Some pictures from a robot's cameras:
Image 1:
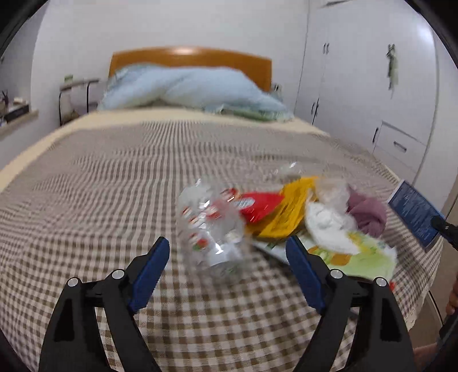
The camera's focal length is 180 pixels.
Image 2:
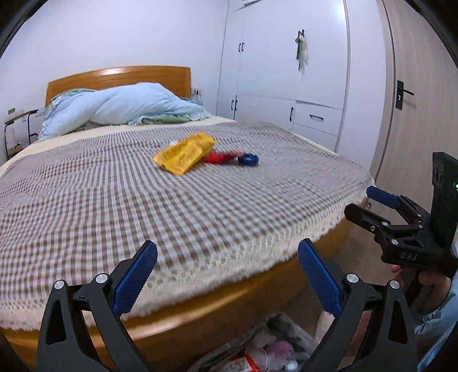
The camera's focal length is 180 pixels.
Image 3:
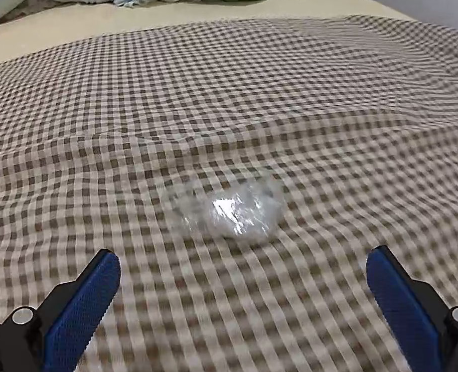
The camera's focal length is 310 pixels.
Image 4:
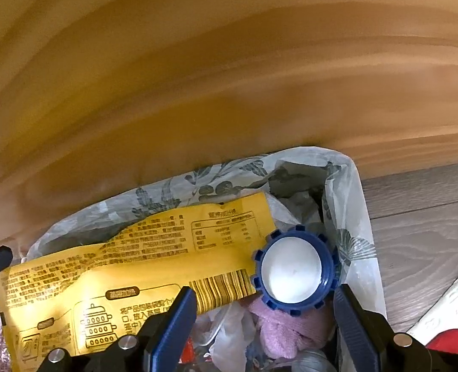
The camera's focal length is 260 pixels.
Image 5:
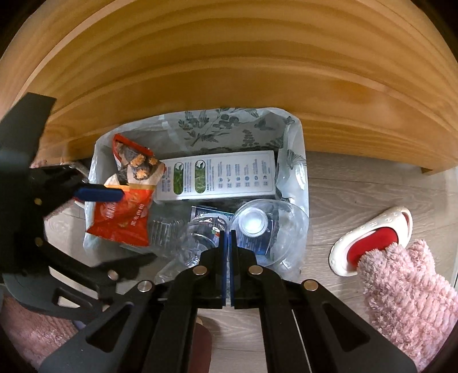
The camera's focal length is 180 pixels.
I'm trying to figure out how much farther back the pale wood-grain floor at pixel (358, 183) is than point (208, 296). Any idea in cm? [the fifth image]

26.4

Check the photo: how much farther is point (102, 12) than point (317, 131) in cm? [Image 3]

39.4

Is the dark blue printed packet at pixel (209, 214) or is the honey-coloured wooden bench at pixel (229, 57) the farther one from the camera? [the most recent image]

dark blue printed packet

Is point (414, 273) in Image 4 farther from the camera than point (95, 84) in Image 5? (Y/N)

Y

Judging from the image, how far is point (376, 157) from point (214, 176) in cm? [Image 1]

79.0

